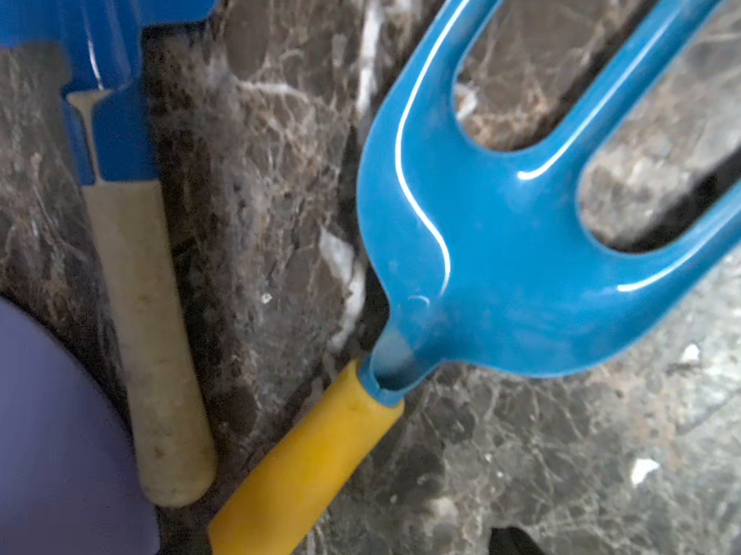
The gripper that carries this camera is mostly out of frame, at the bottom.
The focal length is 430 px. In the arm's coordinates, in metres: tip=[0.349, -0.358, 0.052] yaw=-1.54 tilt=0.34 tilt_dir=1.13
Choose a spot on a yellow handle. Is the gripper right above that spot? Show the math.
Yellow handle: pixel (274, 509)
Spot straight below the gripper: (382, 448)
Offset right in the image: about -0.024 m
Offset up in the image: about -0.009 m
Image right, in the arm's axes = (cos(yaw), sin(yaw)) = (cos(-1.54), sin(-1.54)) = (0.031, -1.000)
Image up, in the arm's axes = (-sin(yaw), cos(yaw)) = (1.000, 0.031)
Move = offset right * image right + offset up * image up = -0.024 * (0.031, -1.000) + (-0.009) * (1.000, 0.031) = (-0.010, 0.024) m
New position = tip + move = (0.349, -0.358) + (-0.010, 0.024) = (0.339, -0.334) m
Distance to move = sqrt((-0.010)^2 + 0.024^2) = 0.026 m
Lined up (within 0.02 m)? 0.026 >= 0.02, so no
